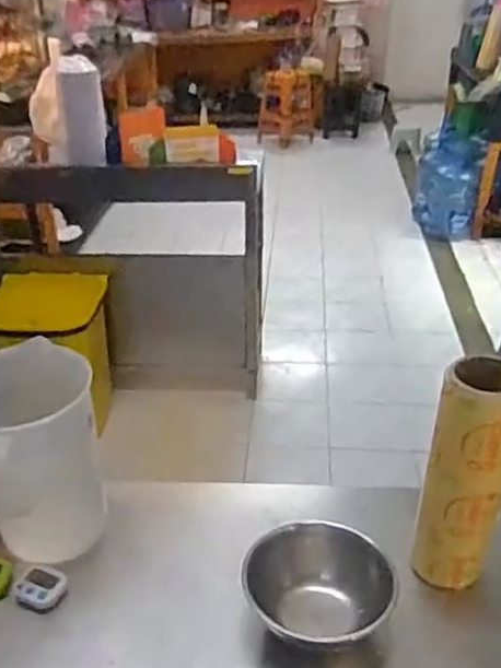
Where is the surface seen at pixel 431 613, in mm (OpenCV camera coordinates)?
(232, 364, 855)

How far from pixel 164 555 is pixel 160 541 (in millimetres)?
30

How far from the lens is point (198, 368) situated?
2.676 m

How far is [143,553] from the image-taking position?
0.959m

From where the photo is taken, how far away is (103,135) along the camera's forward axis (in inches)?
87.45

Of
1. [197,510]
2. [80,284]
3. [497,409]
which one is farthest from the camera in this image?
[80,284]

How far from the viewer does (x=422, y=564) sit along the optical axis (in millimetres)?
884

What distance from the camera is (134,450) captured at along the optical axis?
2.337 metres

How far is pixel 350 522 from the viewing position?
1001 mm

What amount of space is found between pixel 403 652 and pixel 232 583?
238mm

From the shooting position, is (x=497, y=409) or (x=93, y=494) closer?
(x=497, y=409)

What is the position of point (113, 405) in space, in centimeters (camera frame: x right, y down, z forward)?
(-55.4, 29.4, 266.7)

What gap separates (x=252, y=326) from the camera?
8.578ft

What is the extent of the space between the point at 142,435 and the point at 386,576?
1.698 metres

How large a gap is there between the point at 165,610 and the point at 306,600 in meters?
0.190

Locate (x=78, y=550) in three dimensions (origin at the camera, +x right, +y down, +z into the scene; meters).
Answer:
(-0.257, 0.324, 0.959)

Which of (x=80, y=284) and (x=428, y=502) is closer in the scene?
(x=428, y=502)

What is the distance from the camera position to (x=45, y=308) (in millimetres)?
2338

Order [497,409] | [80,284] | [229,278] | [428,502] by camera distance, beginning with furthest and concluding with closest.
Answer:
[229,278], [80,284], [428,502], [497,409]

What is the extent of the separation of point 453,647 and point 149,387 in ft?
6.670

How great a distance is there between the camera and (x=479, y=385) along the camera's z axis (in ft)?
2.618

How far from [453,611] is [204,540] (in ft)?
1.163
